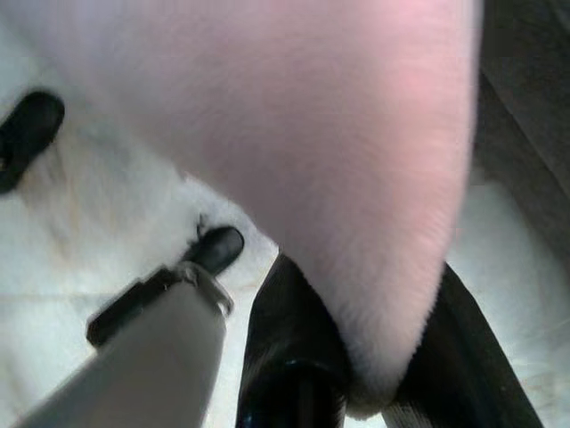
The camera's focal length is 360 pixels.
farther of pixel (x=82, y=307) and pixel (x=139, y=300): Pixel (x=82, y=307)
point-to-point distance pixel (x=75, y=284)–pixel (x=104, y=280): 1.9 inches
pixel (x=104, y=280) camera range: 23.4 inches
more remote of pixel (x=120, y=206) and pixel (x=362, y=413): Pixel (x=120, y=206)
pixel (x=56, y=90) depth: 22.1 inches
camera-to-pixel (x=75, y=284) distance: 23.3 inches
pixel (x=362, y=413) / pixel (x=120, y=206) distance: 23.5 inches
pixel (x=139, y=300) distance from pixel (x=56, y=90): 18.0 inches
